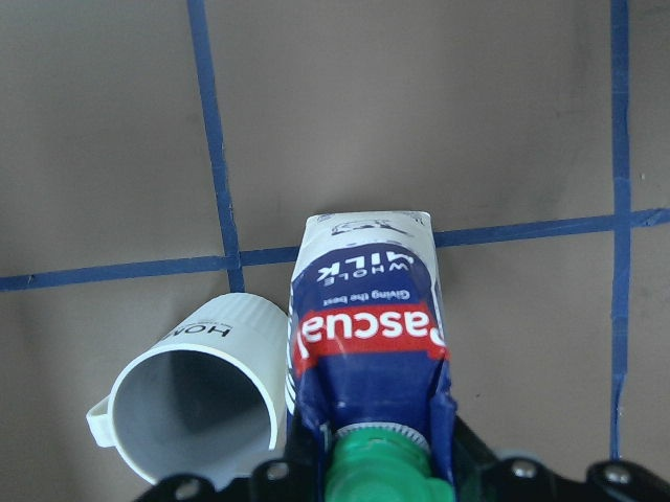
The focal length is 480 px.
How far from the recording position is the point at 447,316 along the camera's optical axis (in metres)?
0.314

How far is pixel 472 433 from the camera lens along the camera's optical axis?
0.128m

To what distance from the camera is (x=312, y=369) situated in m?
0.137

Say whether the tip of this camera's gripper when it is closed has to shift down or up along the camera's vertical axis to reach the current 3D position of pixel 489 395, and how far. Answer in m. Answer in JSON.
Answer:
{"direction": "down", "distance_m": 0.039}

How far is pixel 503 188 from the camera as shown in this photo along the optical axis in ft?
0.971

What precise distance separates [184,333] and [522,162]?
0.710 ft

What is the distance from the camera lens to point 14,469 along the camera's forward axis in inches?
13.97

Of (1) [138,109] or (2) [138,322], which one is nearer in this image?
(1) [138,109]

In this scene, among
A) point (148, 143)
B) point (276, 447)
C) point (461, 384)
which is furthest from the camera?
point (461, 384)

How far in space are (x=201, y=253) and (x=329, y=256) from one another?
0.159 meters

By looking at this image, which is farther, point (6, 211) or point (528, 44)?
point (6, 211)

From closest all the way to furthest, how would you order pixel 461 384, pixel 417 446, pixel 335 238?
1. pixel 417 446
2. pixel 335 238
3. pixel 461 384

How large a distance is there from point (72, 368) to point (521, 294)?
0.308 m

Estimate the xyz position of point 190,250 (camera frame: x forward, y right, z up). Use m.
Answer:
(0.314, -0.098, -0.002)

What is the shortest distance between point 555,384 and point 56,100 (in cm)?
36.7

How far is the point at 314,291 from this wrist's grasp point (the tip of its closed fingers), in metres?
0.050

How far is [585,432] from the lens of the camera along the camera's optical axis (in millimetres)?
326

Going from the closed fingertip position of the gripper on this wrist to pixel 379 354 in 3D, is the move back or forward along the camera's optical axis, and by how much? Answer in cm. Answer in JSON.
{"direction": "back", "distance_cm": 2.4}

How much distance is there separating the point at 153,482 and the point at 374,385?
0.169 metres

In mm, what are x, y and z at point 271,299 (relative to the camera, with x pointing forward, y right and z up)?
(318, -46, -34)

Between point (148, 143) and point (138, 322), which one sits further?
point (138, 322)

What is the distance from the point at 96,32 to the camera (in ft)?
0.946

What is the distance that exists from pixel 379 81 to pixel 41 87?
20.8cm

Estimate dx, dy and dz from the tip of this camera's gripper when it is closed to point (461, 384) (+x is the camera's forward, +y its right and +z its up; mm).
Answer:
(164, 69, -31)

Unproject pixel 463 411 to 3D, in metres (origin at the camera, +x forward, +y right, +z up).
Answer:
(0.328, 0.083, -0.111)

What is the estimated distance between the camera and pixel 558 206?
0.973 ft

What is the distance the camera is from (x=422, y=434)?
5.25 inches
